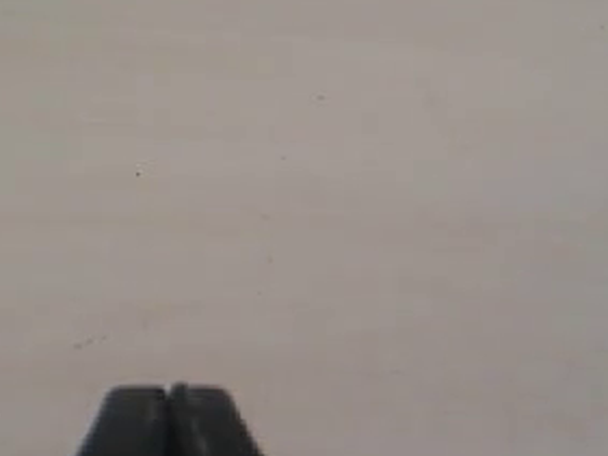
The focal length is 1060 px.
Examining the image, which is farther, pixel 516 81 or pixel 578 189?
pixel 516 81

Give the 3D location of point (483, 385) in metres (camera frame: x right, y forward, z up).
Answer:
(0.062, 0.391, -0.055)

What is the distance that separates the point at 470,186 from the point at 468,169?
1.4 cm

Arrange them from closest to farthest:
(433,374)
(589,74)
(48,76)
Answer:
(433,374) < (48,76) < (589,74)

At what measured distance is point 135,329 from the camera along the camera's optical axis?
1.270 feet

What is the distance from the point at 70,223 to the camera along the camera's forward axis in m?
0.43

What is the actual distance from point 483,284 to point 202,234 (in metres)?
0.11

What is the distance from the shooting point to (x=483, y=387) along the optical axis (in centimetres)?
39.0

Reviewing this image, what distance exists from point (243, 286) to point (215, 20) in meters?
0.23

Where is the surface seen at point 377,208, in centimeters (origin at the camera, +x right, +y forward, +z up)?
(3.1, 46.7, 0.9)

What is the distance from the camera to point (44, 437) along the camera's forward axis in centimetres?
34.2

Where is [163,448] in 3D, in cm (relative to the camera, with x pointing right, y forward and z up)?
(-1.3, 9.9, -2.1)

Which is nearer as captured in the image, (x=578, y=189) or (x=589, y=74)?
(x=578, y=189)

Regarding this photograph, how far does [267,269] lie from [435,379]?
7.9 centimetres

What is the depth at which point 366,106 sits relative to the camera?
0.54 meters

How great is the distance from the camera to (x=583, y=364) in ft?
1.34

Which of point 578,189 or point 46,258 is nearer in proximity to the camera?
point 46,258

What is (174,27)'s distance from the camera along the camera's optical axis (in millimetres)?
579

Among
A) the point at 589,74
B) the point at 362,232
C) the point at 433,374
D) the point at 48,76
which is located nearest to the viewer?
the point at 433,374

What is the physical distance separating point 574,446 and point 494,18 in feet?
1.07

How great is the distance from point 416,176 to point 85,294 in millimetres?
170

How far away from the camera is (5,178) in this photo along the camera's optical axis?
1.468ft

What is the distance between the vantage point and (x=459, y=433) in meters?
0.37
